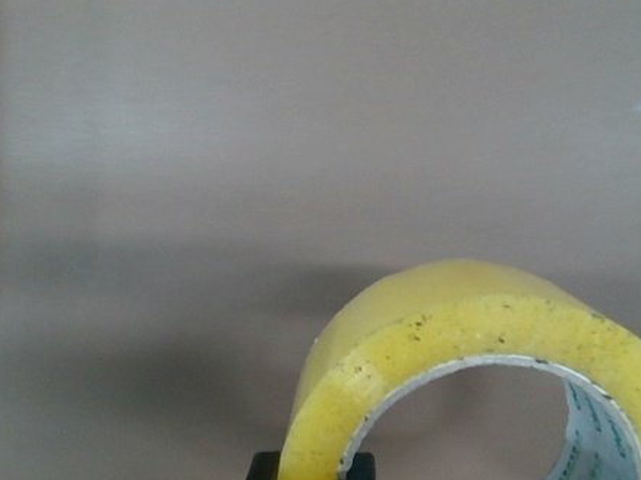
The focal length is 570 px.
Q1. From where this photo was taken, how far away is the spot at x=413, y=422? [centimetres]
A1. 29.5 cm.

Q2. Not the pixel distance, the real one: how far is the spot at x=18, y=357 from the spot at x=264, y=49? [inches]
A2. 9.3 in.

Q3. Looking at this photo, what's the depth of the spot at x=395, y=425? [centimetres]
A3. 29.6 cm.

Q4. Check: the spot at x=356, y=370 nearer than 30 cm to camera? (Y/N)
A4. Y.

